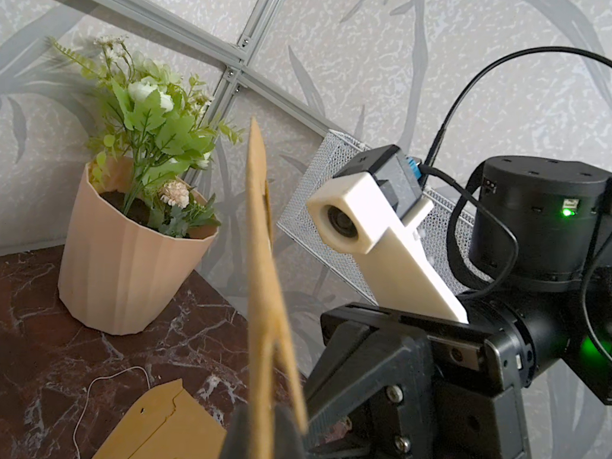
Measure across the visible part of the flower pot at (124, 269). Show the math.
Real size ≈ 16.1 cm
Opposite edges: (67, 235), (178, 289)
Size in the image = √((178 − 67)² + (289 − 235)²) = 123 px
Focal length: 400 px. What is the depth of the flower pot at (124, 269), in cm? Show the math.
Distance from the camera = focal length × real size ÷ size in the image = 400 × 16.1 ÷ 123 = 52.4 cm
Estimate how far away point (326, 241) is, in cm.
20.4
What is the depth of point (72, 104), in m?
0.595
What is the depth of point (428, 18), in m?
0.680
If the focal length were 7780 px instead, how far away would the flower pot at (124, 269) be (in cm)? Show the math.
Distance from the camera = focal length × real size ÷ size in the image = 7780 × 16.1 ÷ 123 = 1018.4 cm
